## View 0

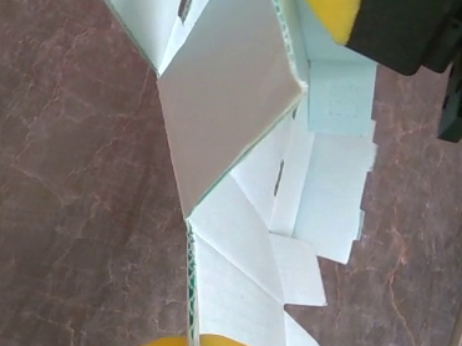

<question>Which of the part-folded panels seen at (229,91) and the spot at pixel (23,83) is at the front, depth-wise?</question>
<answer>part-folded panels seen at (229,91)</answer>
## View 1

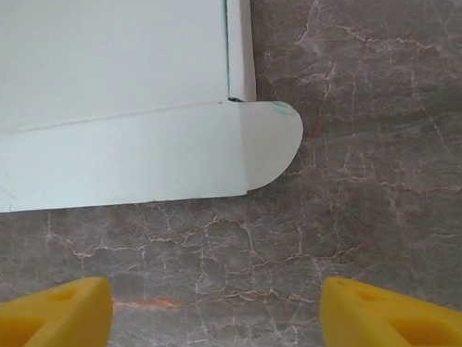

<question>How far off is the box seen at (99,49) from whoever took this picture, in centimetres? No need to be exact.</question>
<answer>17</answer>
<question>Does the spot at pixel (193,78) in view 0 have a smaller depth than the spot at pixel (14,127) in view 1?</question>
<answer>yes</answer>
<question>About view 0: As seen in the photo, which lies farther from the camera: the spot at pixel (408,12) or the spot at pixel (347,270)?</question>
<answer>spot at pixel (347,270)</answer>
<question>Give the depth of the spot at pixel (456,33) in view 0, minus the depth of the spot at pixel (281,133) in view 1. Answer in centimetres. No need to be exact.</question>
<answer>4</answer>
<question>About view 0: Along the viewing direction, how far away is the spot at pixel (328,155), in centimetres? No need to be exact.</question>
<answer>31</answer>
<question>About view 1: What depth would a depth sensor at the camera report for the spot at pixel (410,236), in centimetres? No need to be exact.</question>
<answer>16</answer>
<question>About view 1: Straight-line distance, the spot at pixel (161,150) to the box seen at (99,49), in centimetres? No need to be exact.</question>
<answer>6</answer>
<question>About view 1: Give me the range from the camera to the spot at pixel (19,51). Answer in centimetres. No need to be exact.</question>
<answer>19</answer>
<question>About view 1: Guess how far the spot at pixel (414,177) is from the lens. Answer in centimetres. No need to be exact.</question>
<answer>17</answer>
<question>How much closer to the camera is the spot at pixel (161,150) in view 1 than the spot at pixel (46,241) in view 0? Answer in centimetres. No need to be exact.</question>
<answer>16</answer>
